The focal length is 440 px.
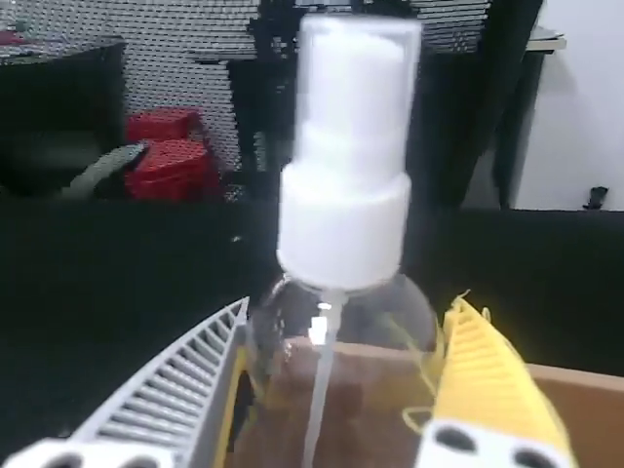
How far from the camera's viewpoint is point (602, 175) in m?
1.30

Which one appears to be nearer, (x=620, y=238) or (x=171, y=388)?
(x=171, y=388)

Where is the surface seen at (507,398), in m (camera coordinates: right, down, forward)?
(0.040, 0.033, 0.087)

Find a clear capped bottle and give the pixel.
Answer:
(340, 327)

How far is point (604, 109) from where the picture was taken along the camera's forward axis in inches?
48.63

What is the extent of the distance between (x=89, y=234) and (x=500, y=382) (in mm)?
333

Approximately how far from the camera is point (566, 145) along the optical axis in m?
1.30

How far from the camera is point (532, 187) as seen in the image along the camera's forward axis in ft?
4.53

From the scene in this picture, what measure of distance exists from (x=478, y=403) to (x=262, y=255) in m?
0.23

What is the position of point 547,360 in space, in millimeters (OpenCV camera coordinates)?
(122, 65, 219)

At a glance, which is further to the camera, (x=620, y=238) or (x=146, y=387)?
(x=620, y=238)

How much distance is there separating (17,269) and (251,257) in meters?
0.16

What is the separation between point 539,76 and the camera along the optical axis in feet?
4.13

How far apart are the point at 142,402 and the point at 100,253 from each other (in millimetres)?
266

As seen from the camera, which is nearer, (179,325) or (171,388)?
(171,388)

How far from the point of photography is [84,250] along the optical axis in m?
0.33

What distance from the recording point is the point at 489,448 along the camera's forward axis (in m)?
0.07

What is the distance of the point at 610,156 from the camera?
1.27 metres
